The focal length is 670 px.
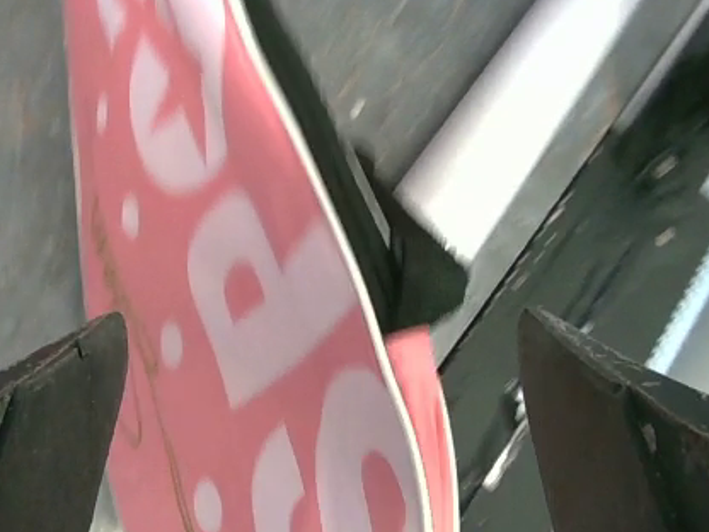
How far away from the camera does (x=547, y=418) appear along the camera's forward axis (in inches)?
5.15

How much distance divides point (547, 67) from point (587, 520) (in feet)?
1.25

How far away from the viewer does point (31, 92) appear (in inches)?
15.90

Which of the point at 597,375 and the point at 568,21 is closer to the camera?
the point at 597,375

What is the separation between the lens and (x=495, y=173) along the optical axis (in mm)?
410

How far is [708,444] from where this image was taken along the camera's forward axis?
79 millimetres

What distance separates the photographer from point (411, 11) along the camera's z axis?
1.599 ft

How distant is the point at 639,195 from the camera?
1.635ft

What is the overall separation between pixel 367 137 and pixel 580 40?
0.516 feet

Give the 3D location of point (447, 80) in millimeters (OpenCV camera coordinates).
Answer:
(67, -134, 482)

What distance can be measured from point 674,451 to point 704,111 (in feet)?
1.64

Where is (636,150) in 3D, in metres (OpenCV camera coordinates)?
(0.211, -0.086, 0.504)

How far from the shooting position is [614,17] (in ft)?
1.51

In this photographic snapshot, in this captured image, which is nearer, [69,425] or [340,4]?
[69,425]

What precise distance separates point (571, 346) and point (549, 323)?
16mm

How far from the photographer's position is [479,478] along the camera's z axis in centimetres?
42.2

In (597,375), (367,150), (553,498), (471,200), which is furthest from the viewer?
(367,150)
